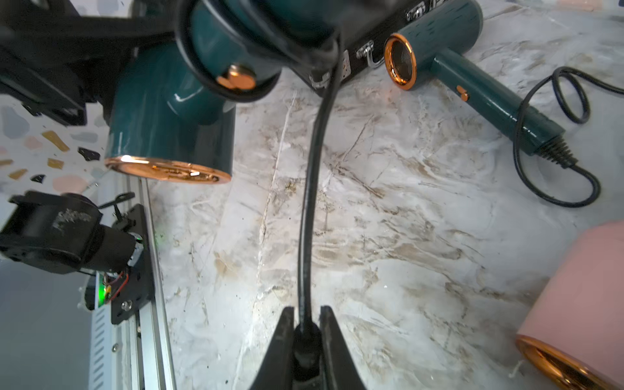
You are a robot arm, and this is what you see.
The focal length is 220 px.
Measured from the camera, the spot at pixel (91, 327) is 34cm away.
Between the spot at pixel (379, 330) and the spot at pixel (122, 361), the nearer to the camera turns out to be the spot at pixel (379, 330).
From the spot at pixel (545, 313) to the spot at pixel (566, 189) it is 14cm.
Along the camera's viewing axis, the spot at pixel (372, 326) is 22cm out.
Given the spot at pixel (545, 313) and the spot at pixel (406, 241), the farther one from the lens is the spot at pixel (406, 241).
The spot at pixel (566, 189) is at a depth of 22cm.
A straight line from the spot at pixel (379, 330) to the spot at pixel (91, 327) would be 43cm long.
